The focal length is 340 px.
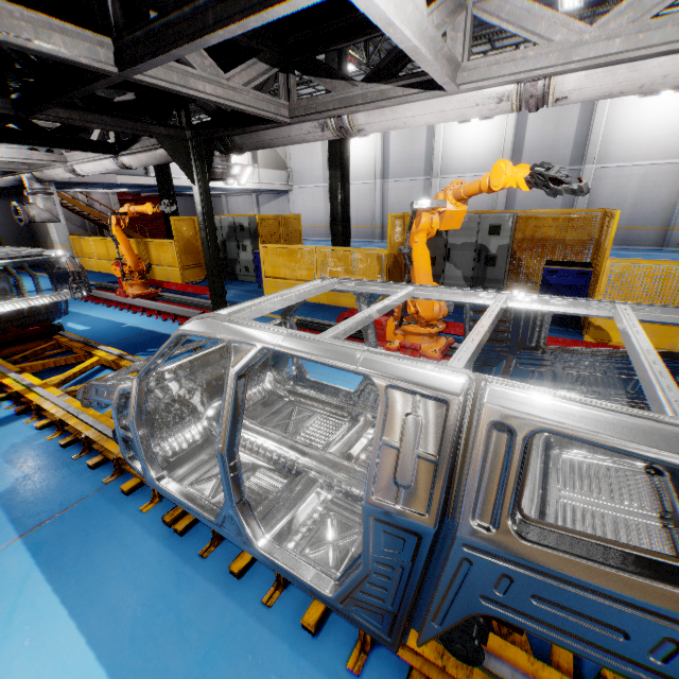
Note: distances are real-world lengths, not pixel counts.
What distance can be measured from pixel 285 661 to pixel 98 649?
1130 millimetres

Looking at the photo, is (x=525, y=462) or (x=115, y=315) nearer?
(x=525, y=462)

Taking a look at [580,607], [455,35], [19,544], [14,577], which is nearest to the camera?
[580,607]

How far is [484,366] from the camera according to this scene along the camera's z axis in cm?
271

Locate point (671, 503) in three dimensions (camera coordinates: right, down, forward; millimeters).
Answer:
(1646, 814, 1686)

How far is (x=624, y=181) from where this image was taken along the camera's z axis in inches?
675

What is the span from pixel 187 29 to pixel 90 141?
5051 millimetres

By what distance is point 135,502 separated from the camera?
3.04 m

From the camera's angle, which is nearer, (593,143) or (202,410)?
(202,410)

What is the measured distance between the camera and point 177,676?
1.89 meters

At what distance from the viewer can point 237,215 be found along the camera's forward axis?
12.5 meters

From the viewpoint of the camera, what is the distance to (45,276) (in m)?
14.4

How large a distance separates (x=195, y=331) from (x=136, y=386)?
749mm

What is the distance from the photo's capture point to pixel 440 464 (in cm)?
118

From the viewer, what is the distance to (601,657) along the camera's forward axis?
1.01m

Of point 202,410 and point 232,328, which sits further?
point 202,410

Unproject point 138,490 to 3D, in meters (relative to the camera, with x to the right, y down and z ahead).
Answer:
(-1.87, 1.41, 3.16)

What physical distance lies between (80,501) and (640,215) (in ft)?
78.4

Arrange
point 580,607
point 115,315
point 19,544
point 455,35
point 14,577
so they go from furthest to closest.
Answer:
point 115,315, point 455,35, point 19,544, point 14,577, point 580,607

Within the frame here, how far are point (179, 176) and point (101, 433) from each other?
20.1m

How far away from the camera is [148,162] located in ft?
20.3

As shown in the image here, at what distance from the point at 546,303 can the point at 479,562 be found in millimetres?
1615

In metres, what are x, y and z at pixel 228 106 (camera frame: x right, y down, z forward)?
(-1.13, -2.36, 3.45)
